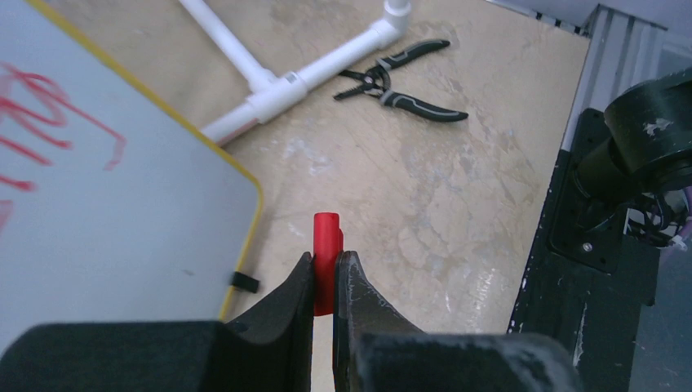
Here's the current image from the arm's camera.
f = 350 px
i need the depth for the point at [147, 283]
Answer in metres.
0.245 m.
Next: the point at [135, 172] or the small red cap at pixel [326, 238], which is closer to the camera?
The small red cap at pixel [326, 238].
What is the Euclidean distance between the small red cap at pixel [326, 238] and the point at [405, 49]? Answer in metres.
0.385 m.
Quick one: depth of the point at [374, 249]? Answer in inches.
14.3 in.
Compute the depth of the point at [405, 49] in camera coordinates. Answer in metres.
0.456 m.
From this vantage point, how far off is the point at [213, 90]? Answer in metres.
0.432 m.
